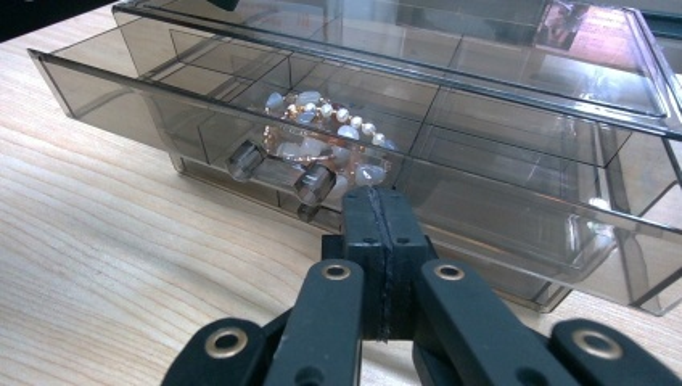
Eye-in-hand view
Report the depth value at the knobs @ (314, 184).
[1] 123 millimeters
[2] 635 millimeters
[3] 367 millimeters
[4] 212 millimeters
1
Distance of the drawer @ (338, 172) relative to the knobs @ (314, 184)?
9 millimeters.
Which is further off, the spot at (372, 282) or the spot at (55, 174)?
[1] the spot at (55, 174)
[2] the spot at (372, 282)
1
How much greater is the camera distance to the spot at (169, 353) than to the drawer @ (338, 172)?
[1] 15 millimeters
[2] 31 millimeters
2
